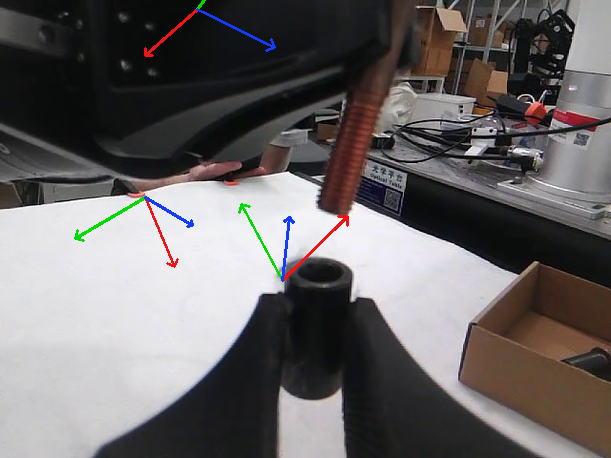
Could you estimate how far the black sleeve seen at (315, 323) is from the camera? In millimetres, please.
108
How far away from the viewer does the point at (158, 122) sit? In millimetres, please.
103
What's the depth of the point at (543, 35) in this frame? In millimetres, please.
1025
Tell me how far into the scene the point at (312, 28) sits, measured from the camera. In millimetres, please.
93
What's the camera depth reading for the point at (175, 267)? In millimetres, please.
455
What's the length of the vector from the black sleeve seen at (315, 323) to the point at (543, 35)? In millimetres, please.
1122
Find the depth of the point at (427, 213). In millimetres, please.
653
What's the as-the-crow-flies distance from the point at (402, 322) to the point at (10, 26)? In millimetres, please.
354
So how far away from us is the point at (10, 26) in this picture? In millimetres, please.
98
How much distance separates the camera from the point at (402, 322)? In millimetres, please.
395
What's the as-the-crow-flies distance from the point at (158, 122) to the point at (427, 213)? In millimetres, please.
584
